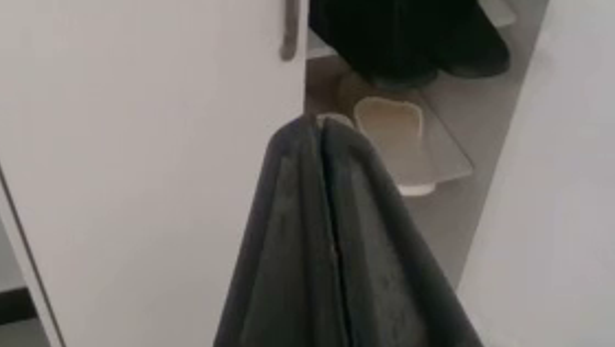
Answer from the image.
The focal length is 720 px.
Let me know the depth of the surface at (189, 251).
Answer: 62cm.
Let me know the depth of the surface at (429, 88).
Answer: 83cm.
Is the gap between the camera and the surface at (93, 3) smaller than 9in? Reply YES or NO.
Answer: NO.
